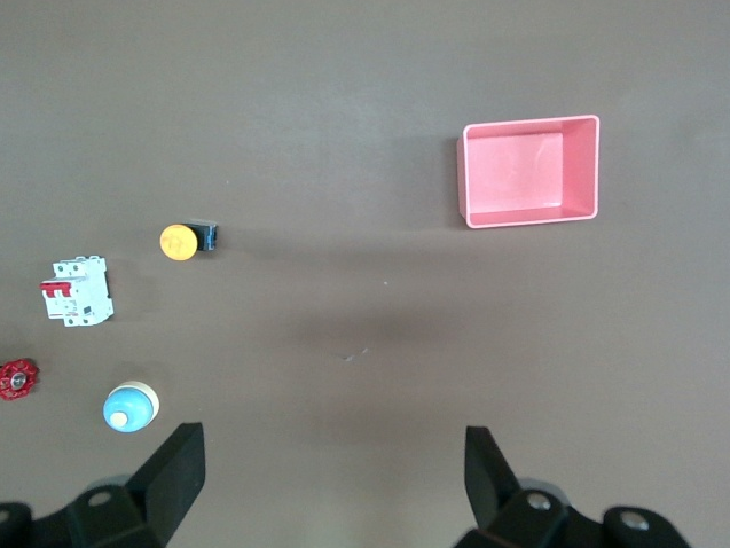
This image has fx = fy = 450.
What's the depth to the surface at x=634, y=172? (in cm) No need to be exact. 54 centimeters
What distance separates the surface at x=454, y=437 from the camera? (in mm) 610 millimeters
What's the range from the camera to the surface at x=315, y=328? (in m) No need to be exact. 0.58 meters
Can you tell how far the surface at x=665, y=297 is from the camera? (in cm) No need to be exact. 57 centimeters
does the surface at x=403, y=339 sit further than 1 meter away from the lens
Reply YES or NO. NO
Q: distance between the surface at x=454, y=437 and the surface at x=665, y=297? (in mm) 335 millimeters
